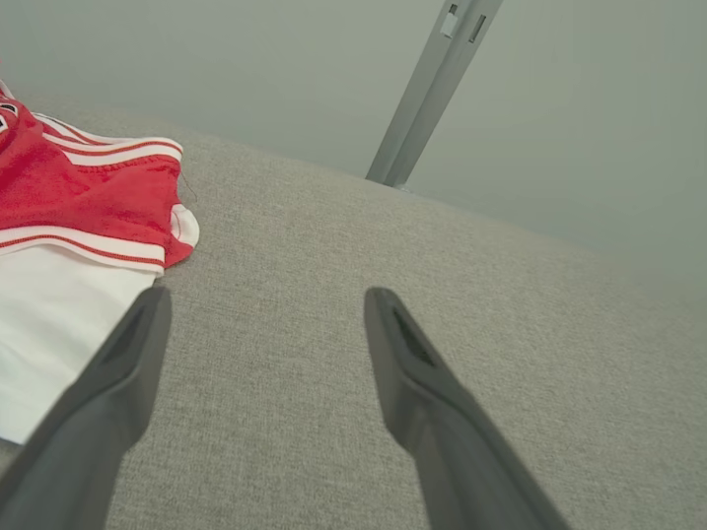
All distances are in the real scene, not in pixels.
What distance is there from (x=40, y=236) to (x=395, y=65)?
0.592 meters

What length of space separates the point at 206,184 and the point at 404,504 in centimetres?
23.7

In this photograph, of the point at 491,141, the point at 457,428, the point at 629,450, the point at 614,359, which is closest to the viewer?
the point at 457,428

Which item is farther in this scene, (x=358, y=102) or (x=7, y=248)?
(x=358, y=102)

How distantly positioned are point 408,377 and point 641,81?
0.819m

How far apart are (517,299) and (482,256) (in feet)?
0.170

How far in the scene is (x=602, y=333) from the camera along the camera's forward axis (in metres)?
0.376

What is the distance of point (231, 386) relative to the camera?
20.9 centimetres

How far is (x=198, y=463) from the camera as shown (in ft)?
0.586

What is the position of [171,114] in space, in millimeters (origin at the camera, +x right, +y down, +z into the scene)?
(-271, -228, 688)

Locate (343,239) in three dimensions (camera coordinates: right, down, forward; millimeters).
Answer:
(-7, -18, 340)

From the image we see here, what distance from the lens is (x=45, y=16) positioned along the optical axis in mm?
588

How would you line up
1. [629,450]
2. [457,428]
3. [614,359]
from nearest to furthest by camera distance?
[457,428] < [629,450] < [614,359]

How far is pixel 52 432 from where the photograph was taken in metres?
0.061

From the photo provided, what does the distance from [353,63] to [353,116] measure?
0.075 meters

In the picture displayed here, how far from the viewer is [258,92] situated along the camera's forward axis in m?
0.689

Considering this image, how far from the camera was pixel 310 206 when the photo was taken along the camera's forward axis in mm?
366

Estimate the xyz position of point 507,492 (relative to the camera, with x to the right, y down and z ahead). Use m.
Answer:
(0.020, 0.031, 0.069)

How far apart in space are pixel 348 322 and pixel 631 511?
161 millimetres

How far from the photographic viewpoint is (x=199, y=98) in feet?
2.237

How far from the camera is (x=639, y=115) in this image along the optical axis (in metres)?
0.785

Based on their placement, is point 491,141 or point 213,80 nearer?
point 213,80
